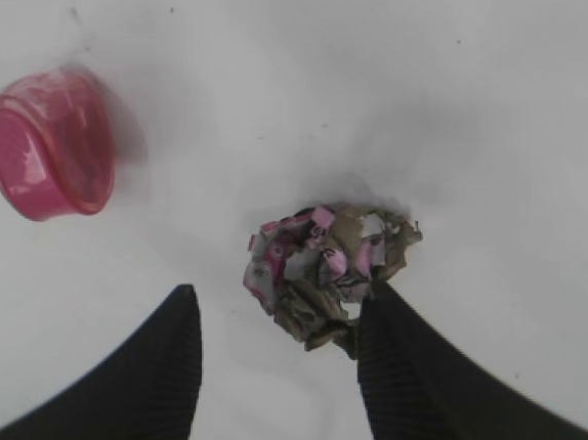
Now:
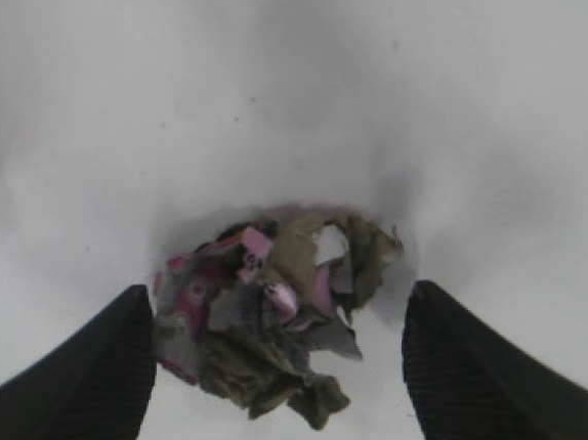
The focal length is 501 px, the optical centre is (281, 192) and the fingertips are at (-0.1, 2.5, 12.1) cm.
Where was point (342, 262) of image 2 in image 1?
[379, 241]
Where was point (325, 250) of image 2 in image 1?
[368, 228]
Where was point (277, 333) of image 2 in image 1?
[329, 287]
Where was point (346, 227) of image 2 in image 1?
[383, 217]
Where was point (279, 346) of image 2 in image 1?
[331, 295]
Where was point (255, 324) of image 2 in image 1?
[313, 282]
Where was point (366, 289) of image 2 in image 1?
[393, 264]
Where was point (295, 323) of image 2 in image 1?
[343, 279]
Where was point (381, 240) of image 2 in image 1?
[407, 230]
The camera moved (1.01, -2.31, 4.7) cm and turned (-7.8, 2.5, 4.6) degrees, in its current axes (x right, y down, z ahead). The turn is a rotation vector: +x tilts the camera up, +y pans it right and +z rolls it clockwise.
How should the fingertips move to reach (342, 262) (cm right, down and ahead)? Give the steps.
In image 1: (379, 241)
Lens distortion: small
Corrected for the turn = (379, 241) rotated by (7.8, -2.5, -4.6) degrees = (357, 166)
Disparity in y = 166 - 262 = -96 px
Pixels from centre = 166 - 192 = -26 px
Depth = (focal length · move down - pixels from centre · move ahead) / disparity = (501 · (-2.31) - (-26) · 4.7) / (-96) = (-1157.31 - (-122.2)) / (-96) = -1035.11 / (-96) = 10.8 cm
Right of the camera = (x - centre x) · depth / focal length = (342 - 281) · 10.8 / 501 = 1.3 cm
Down from the camera = (y - centre y) · depth / focal length = (262 - 192) · 10.8 / 501 = 1.5 cm
From the fingertips = (right, down, depth) - fingertips = (1.3, 1.5, 10.8) - (-0.1, 2.5, 12.1) = (1.4, -1.0, -1.3) cm
If I closed now, would that point be between the fingertips? maybe
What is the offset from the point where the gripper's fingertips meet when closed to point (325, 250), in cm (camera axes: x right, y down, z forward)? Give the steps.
In image 1: (368, 228)
Lens distortion: small
Corrected for the turn = (368, 228) rotated by (7.8, -2.5, -4.6) degrees = (346, 154)
Disparity in y = 154 - 250 = -96 px
Pixels from centre = 154 - 192 = -38 px
Depth = (focal length · move down - pixels from centre · move ahead) / disparity = (501 · (-2.31) - (-38) · 4.7) / (-96) = (-1157.31 - (-178.6)) / (-96) = -978.71 / (-96) = 10.2 cm
Right of the camera = (x - centre x) · depth / focal length = (325 - 281) · 10.2 / 501 = 0.9 cm
Down from the camera = (y - centre y) · depth / focal length = (250 - 192) · 10.2 / 501 = 1.2 cm
From the fingertips = (right, down, depth) - fingertips = (0.9, 1.2, 10.2) - (-0.1, 2.5, 12.1) = (1.0, -1.3, -1.9) cm
If I closed now, would that point be between the fingertips? no
